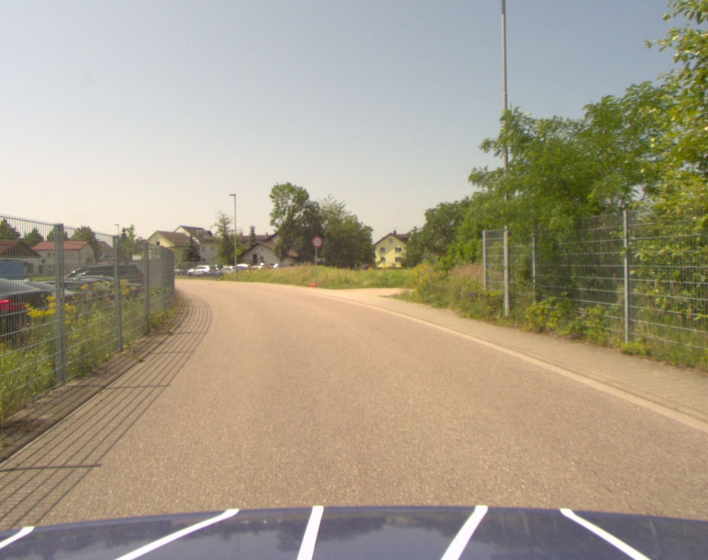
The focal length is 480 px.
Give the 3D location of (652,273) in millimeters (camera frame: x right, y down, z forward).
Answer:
(4201, -101, 7236)

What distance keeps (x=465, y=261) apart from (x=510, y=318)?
295 inches

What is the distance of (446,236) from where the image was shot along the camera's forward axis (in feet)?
258

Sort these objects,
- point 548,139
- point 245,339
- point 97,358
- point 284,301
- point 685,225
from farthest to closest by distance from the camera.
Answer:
point 284,301 > point 245,339 > point 548,139 > point 97,358 > point 685,225

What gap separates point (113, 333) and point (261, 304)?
1059 cm

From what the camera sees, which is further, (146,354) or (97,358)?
(146,354)

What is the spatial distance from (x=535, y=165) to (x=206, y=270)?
46.1m

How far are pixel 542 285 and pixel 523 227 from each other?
171 cm

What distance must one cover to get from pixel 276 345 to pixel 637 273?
640 cm

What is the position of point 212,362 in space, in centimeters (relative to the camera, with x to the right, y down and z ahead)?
(-247, 142, 819)

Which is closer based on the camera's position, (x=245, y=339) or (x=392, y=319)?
(x=245, y=339)

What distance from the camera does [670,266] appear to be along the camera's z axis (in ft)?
23.7

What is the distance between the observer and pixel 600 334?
27.0 ft

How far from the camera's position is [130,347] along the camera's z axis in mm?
9168

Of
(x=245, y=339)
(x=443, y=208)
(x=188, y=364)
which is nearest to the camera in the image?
(x=188, y=364)

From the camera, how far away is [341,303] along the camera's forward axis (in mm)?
18652

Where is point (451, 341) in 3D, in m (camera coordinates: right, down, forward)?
(1.87, 1.20, 9.79)

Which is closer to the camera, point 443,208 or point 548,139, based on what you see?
point 548,139

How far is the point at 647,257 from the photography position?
7.32m

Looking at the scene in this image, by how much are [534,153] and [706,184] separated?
2.62 meters

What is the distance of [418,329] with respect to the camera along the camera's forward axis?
37.6ft

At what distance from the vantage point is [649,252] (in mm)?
7689

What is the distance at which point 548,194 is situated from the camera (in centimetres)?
975
